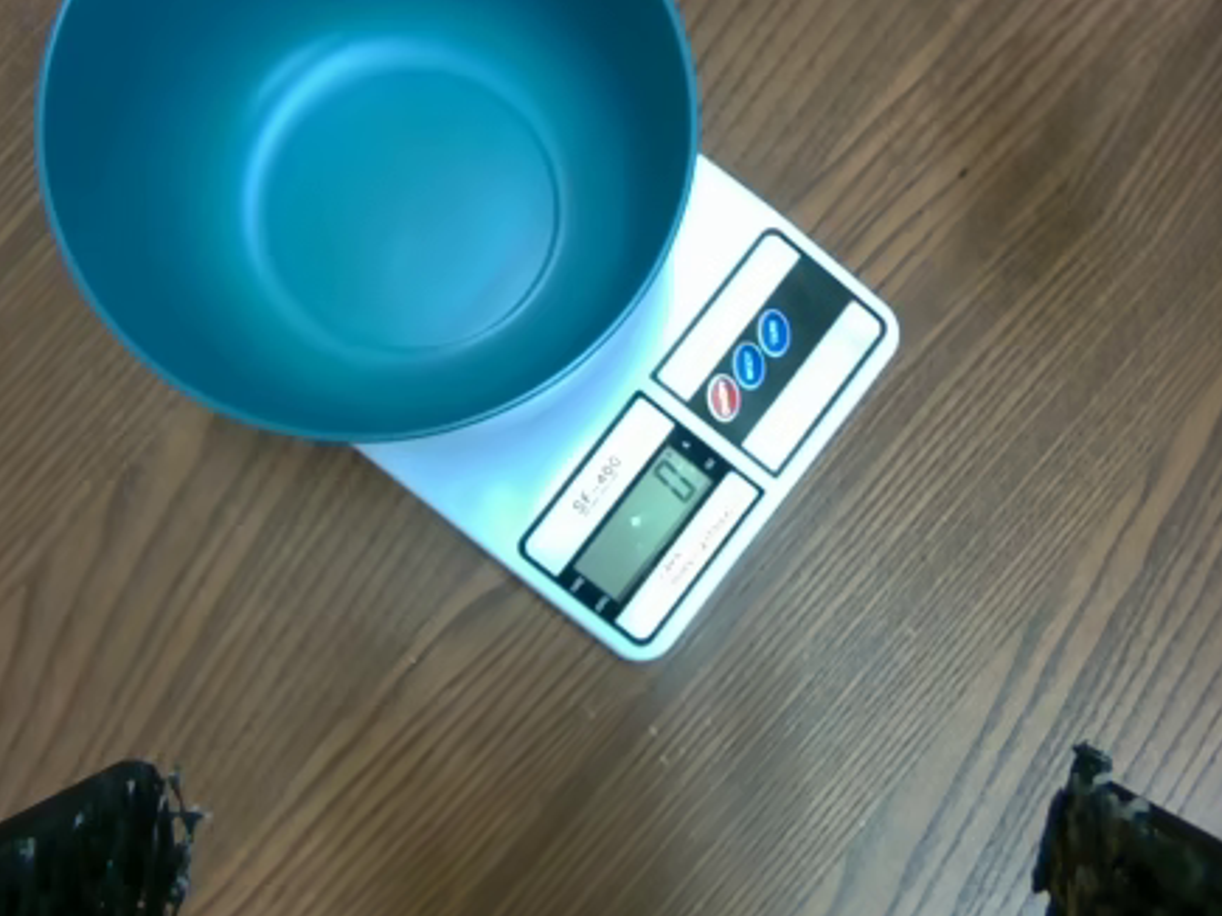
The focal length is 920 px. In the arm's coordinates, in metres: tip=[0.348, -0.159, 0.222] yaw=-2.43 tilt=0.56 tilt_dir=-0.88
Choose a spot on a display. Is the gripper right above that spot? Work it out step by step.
Display: pixel (647, 521)
Going straight down, the gripper lands at: (610, 658)
Error right in the picture ≈ 0.012 m
Error up in the picture ≈ 0.048 m
Picture right, in the arm's axes = (cos(yaw), sin(yaw)) = (cos(-2.43), sin(-2.43)) = (-0.757, -0.653)
Picture up, in the arm's axes = (-sin(yaw), cos(yaw)) = (0.653, -0.757)
Move = error right · picture right + error up · picture up = 0.012 · (-0.757, -0.653) + 0.048 · (0.653, -0.757) = (0.022, -0.044) m
Target = tip + move = (0.348, -0.159) + (0.022, -0.044) = (0.370, -0.203) m
Length of the move = √(0.022² + (-0.044)²) = 0.049 m
Lined up (within 0.02 m)? 0.049 ≥ 0.02, so no
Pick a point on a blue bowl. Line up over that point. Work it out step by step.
Blue bowl: pixel (366, 169)
Going straight down, the gripper lands at: (610, 658)
Error right in the picture ≈ -0.080 m
Error up in the picture ≈ 0.158 m
Picture right, in the arm's axes = (cos(yaw), sin(yaw)) = (cos(-2.43), sin(-2.43)) = (-0.757, -0.653)
Picture up, in the arm's axes = (-sin(yaw), cos(yaw)) = (0.653, -0.757)
Move = error right · picture right + error up · picture up = -0.080 · (-0.757, -0.653) + 0.158 · (0.653, -0.757) = (0.164, -0.067) m
Target = tip + move = (0.348, -0.159) + (0.164, -0.067) = (0.512, -0.226) m
Length of the move = √(0.164² + (-0.067)²) = 0.177 m
Lined up already (within 0.02 m)? 0.177 ≥ 0.02, so no
